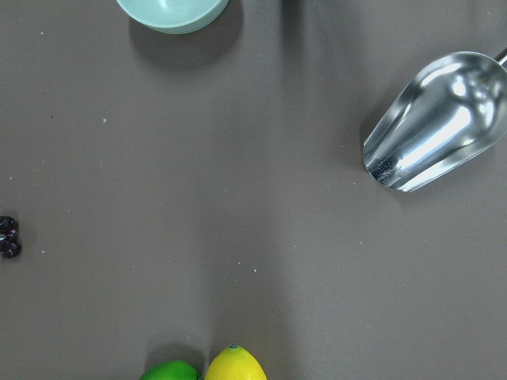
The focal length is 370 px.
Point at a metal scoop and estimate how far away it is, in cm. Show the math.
Pixel: (436, 119)
Edge pixels: (415, 75), (468, 160)
Size in pixels = √((468 − 415)² + (160 − 75)²) = 100 px
Real size ≈ 9.9 cm
Depth = focal length × real size / size in pixels = 370 × 9.9 / 100 = 36.6 cm
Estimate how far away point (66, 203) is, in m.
0.436
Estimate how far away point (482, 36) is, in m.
0.383
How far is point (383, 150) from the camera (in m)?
0.376
